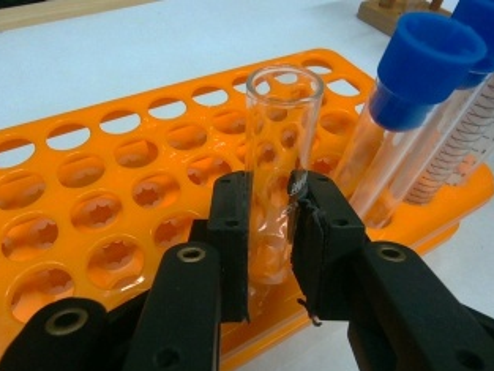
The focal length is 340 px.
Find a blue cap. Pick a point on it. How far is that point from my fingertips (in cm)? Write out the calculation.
Where the fingertips would meet: at (267, 213), depth ≈ 11.4 cm
Blue cap: at (434, 51), depth ≈ 6.0 cm
Forward = object depth - fingertip depth = 6.0 - 11.4 = -5.4 cm
Right of the fingertips ≈ 2.5 cm
Down from the fingertips ≈ -3.2 cm
Distance = sqrt(forward^2 + right^2 + down^2) = sqrt((-5.4)^2 + 2.5^2 + (-3.2)^2) = 6.8 cm
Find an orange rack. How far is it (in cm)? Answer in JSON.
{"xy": [51, 202], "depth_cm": 12.5}
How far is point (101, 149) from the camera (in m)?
0.142
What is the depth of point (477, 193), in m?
0.139
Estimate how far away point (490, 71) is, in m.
0.079
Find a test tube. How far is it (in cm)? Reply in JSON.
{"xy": [286, 89], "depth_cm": 6.9}
